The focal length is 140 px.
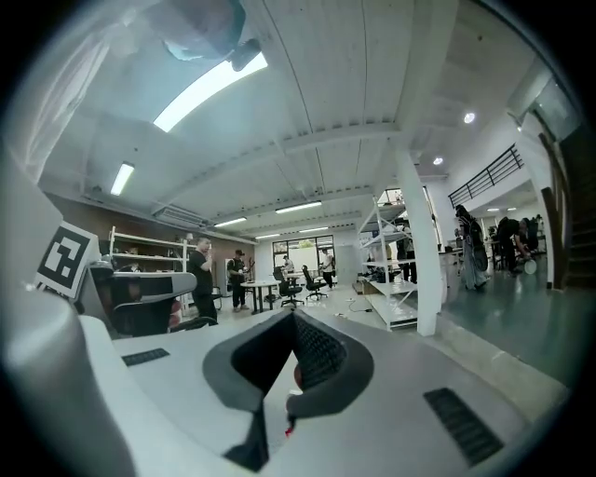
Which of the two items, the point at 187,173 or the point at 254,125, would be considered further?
the point at 187,173

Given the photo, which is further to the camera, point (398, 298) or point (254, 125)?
point (398, 298)

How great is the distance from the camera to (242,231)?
4509 mm

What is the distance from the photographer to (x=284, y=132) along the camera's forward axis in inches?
63.30

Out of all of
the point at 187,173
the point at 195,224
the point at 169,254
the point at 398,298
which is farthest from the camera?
the point at 195,224

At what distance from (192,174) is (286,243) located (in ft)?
10.80

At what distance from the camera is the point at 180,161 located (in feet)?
5.55

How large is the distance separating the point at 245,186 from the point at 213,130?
4.634 feet

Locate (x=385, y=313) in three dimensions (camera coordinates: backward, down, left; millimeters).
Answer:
(-1963, 1188, -1441)

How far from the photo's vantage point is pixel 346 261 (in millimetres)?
5051

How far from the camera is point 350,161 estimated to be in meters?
2.26

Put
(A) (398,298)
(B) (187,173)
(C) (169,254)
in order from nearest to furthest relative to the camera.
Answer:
1. (B) (187,173)
2. (A) (398,298)
3. (C) (169,254)

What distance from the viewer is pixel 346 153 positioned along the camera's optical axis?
205.5 centimetres

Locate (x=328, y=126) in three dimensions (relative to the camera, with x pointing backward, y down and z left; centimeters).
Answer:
(-153.3, -152.0, -40.2)

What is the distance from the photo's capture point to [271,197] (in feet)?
10.98

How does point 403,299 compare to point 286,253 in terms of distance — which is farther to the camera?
point 286,253

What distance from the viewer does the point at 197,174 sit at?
2.10 meters

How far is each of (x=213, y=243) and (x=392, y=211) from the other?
16.489ft

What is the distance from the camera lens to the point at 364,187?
3.15 metres

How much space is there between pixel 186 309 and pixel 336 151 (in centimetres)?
491.7

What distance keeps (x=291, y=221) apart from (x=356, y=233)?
90.74 inches

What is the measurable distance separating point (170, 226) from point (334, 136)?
4552 mm

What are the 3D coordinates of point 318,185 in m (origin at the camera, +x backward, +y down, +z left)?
(-3.026, -1.252, -0.477)
